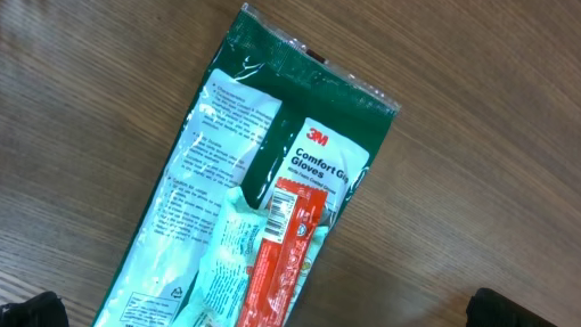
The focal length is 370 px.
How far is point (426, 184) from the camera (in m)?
0.309
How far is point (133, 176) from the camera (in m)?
0.251
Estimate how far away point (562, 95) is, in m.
0.334
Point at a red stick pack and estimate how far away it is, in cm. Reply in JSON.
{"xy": [299, 199], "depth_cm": 22.7}
